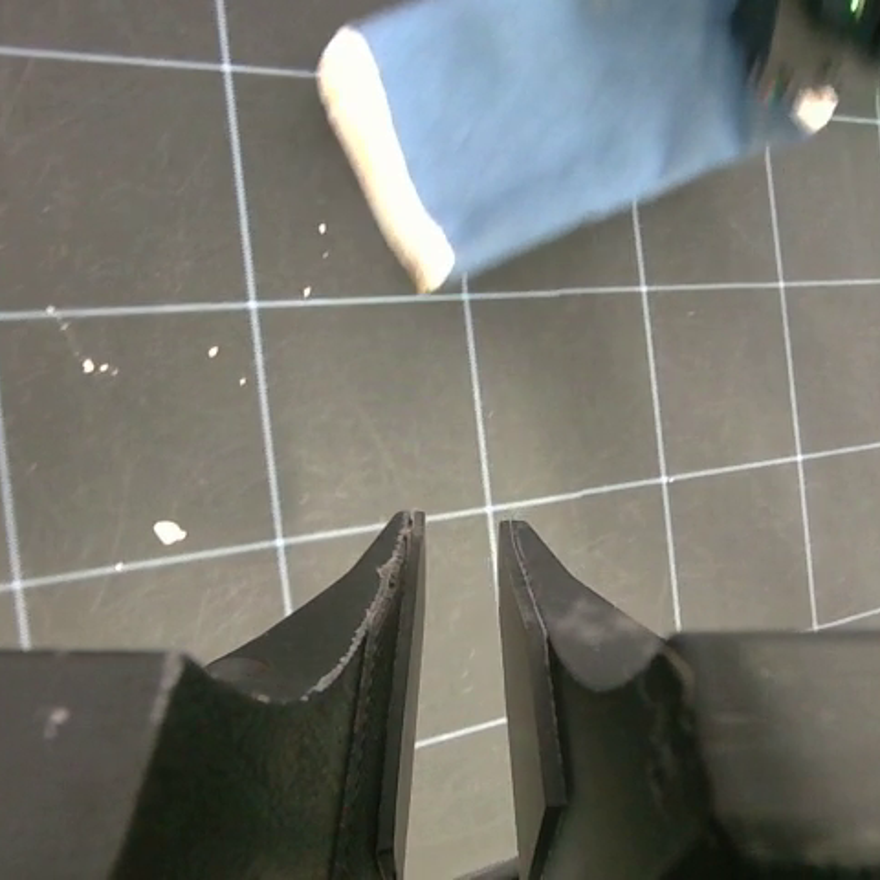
<question>does the tool need to go right to center on the white strip seen at (261,362)
True or false?</question>
<answer>false</answer>
<question>Looking at the gripper, is the blue cloth seen at (545,114) off to its left or its right?</question>
<answer>right</answer>
<question>How far should I advance the hand so its fingertips are level with the blue cloth seen at (545,114)? Answer in m. A rough figure will do.</question>
<answer>0.28 m</answer>
<question>Estimate depth: the white strip seen at (261,362). Answer in m. A rough figure will do.</question>
<answer>0.33 m</answer>
